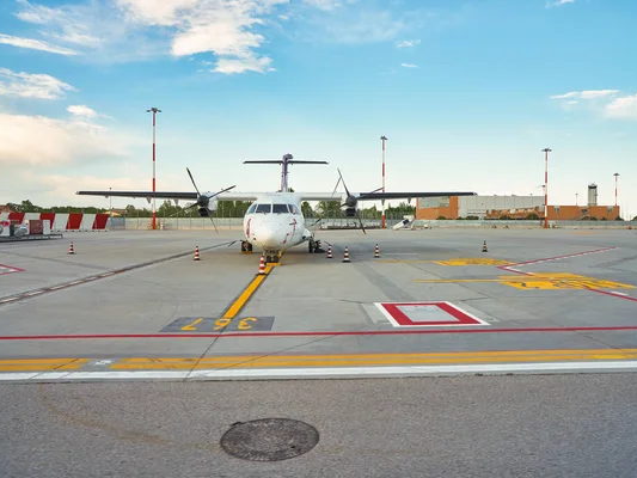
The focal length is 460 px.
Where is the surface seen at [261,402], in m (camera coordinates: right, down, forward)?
(-0.53, 1.51, 4.27)

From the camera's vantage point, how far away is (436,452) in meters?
3.29

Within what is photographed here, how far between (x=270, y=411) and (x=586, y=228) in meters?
81.8

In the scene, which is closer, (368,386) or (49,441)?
(49,441)

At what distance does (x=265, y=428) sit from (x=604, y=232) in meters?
64.1

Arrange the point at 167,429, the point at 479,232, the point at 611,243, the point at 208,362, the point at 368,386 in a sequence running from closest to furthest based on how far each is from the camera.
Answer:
the point at 167,429 < the point at 368,386 < the point at 208,362 < the point at 611,243 < the point at 479,232

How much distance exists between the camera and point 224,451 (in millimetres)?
3369

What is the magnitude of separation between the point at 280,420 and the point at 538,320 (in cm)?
552

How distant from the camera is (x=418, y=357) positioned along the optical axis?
222 inches

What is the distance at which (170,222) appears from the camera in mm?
67933

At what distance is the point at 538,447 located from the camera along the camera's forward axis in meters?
3.34

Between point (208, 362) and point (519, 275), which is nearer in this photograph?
point (208, 362)

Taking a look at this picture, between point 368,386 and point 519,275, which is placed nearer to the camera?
point 368,386

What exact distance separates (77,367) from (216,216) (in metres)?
72.1

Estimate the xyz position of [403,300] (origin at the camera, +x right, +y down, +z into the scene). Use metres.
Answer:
(1.82, 1.32, 9.82)

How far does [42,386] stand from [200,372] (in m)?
1.53

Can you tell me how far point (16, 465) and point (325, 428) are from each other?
2.18 meters

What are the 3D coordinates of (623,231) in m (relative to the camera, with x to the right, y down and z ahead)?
(41.96, -1.06, 62.48)

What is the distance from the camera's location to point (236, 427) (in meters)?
3.75

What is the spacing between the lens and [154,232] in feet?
184

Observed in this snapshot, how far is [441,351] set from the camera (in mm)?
5888

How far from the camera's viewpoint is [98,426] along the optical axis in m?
3.79

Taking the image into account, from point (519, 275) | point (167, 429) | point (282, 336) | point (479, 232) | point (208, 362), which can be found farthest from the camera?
point (479, 232)
